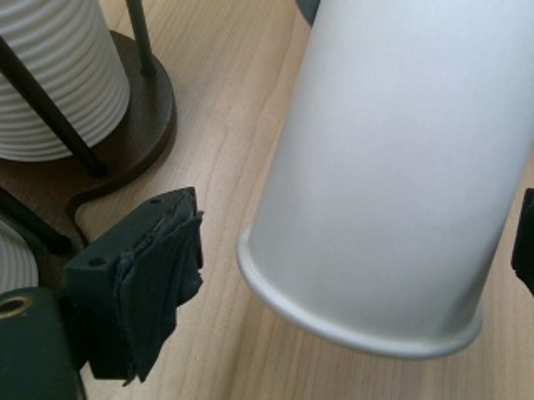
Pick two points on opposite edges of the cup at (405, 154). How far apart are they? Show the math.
True span ≈ 4.6 cm
Edge pixels: (287, 119), (514, 188)
Span in pixels = √((514 − 287)² + (188 − 119)²) = 237 px
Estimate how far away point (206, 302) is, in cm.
16.6
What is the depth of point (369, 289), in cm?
7.1
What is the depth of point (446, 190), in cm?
6.2
